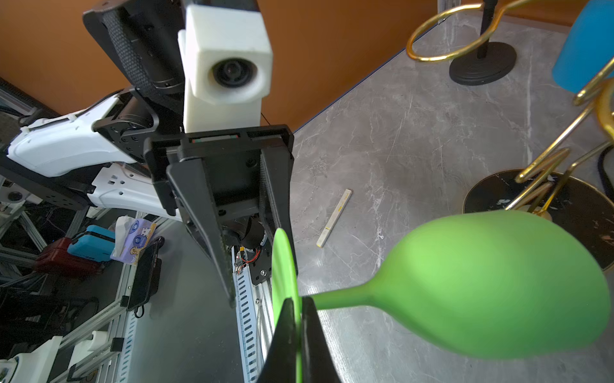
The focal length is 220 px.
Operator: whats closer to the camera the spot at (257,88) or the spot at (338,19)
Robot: The spot at (257,88)
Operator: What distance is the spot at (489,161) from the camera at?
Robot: 38.1 centimetres
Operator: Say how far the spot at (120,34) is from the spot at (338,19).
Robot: 57.5 centimetres
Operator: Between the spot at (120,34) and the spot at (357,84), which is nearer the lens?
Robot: The spot at (120,34)
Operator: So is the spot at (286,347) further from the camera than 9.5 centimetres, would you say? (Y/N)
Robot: N
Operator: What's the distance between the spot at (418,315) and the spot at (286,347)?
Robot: 8.0 centimetres
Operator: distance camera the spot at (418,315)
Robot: 11.4 centimetres
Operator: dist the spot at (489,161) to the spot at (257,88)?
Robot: 43.2 centimetres
